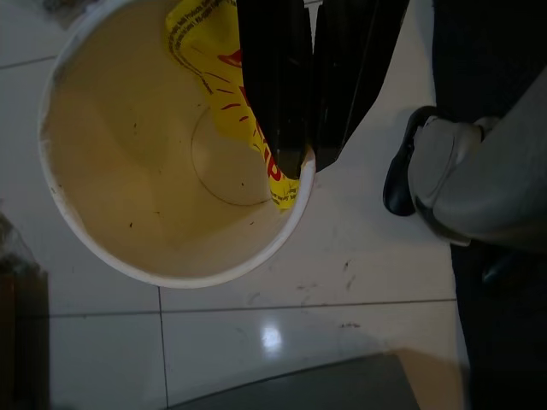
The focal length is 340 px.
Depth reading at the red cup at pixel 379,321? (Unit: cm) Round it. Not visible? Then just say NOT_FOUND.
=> NOT_FOUND
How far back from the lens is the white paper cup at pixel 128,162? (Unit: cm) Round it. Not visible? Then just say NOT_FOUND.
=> 14
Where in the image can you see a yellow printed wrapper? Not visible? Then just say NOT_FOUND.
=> 217,60
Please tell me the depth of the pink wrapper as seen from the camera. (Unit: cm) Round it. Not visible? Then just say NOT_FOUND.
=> NOT_FOUND
